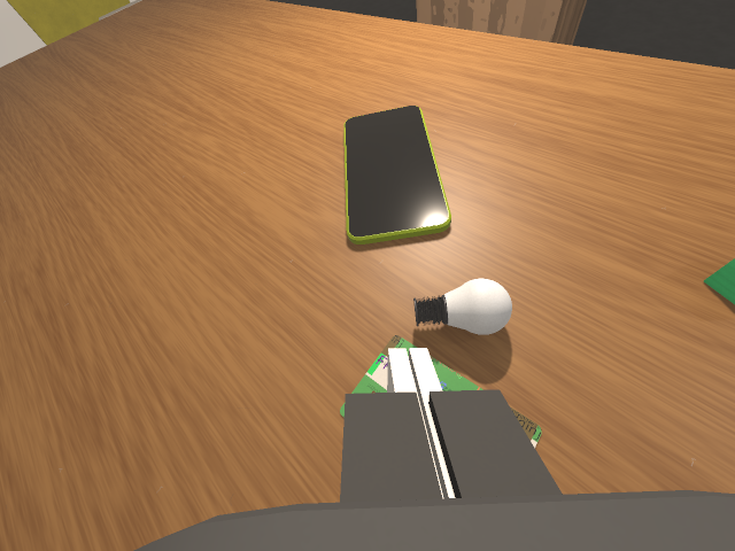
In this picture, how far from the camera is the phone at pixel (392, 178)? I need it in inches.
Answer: 9.8 inches
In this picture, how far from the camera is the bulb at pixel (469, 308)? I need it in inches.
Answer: 6.3 inches
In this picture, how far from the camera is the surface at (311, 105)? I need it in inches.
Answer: 13.7 inches
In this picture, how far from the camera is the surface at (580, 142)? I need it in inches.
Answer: 9.6 inches
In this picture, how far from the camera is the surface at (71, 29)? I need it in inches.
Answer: 57.9 inches
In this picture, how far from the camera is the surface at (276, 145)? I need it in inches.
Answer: 12.5 inches
